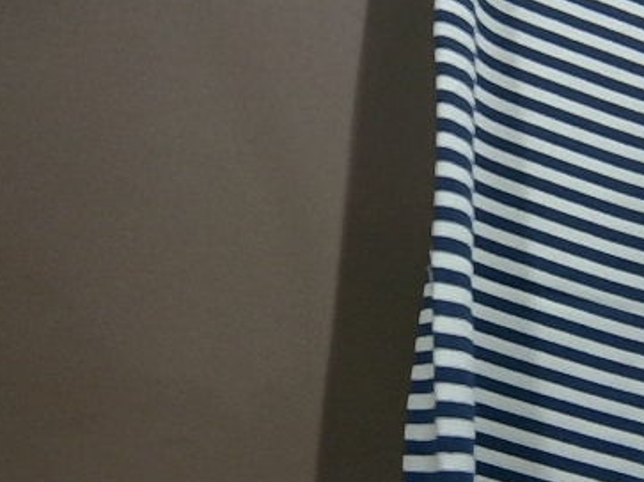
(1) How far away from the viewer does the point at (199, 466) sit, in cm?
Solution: 18.7 cm
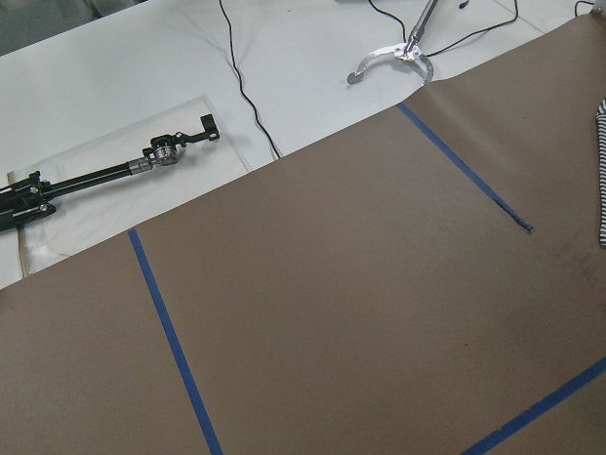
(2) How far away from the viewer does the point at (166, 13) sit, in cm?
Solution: 101.3 cm
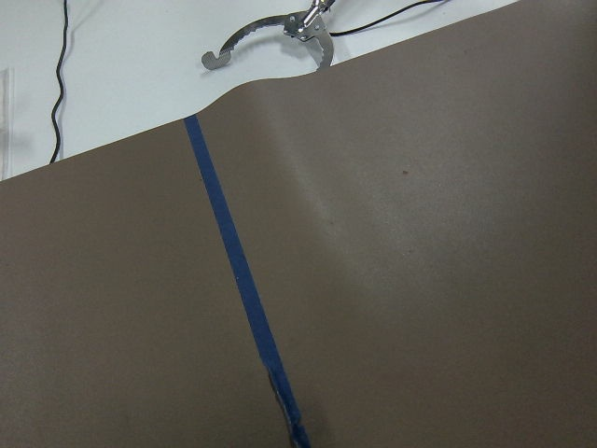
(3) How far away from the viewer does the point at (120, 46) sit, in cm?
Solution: 55.7 cm
